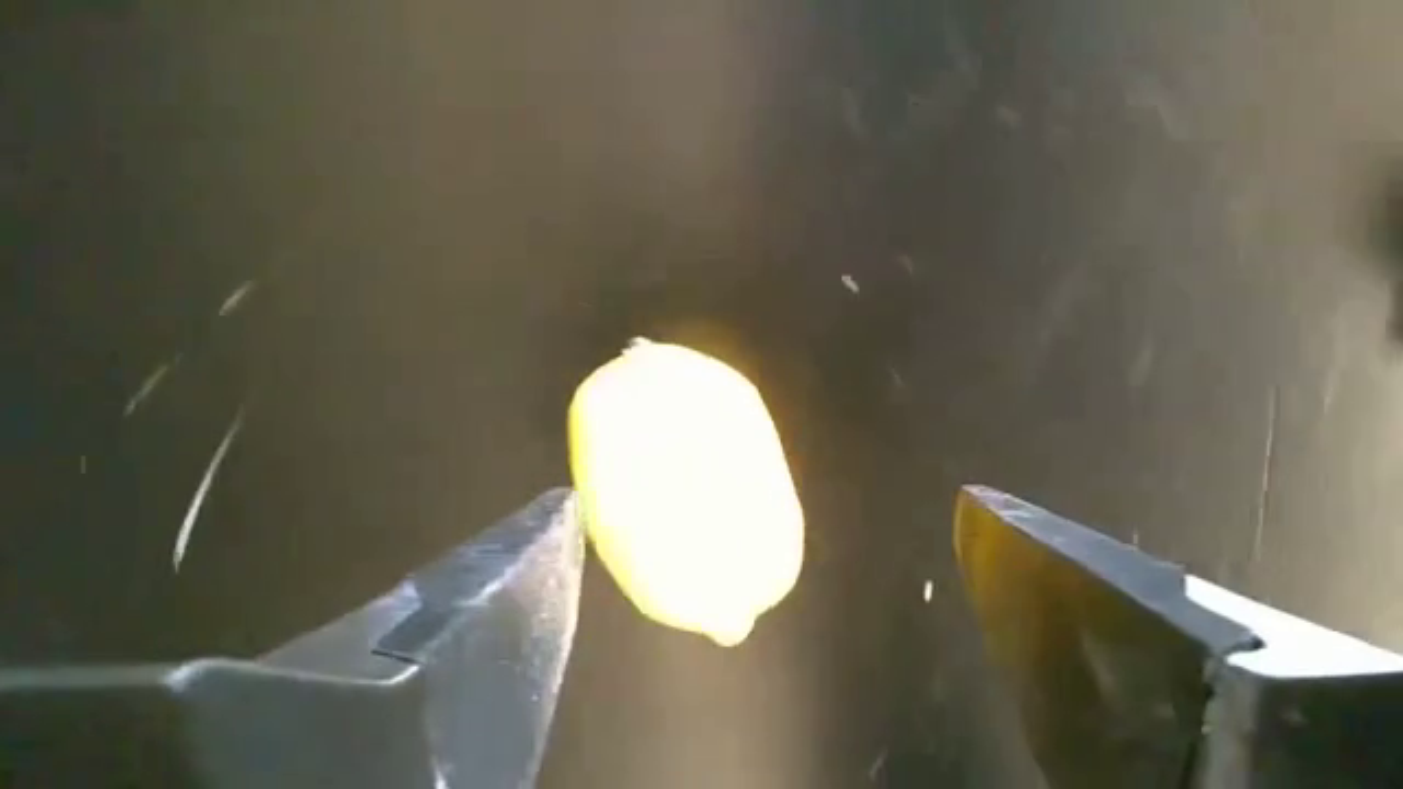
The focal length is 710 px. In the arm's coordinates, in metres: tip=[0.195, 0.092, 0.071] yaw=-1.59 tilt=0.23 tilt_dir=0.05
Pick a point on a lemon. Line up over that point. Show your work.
Lemon: at (685, 487)
Spot straight below the gripper: (769, 455)
Offset right in the image: about -0.017 m
Offset up in the image: about -0.005 m
Image right, in the arm's axes = (cos(yaw), sin(yaw)) = (cos(-1.59), sin(-1.59)) = (-0.019, -1.000)
Image up, in the arm's axes = (-sin(yaw), cos(yaw)) = (1.000, -0.019)
Move = offset right * image right + offset up * image up = -0.017 * (-0.019, -1.000) + (-0.005) * (1.000, -0.019) = (-0.005, 0.017) m
Target = tip + move = (0.195, 0.092) + (-0.005, 0.017) = (0.190, 0.109) m
Distance to move = sqrt((-0.005)^2 + 0.017^2) = 0.018 m
Lined up already (within 0.02 m)? 0.018 < 0.02, so yes
